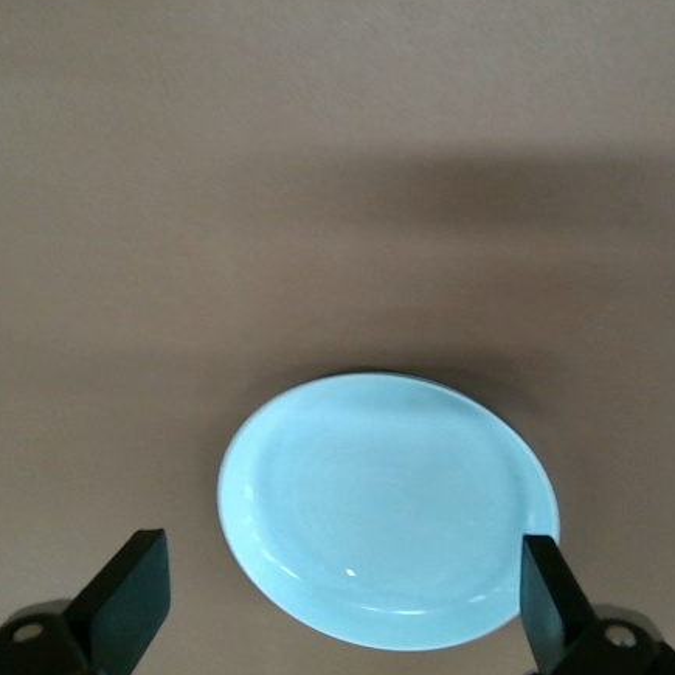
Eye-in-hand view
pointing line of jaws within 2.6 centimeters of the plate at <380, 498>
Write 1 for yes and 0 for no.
0

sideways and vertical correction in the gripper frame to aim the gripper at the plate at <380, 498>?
0.7 centimeters right, 5.4 centimeters down

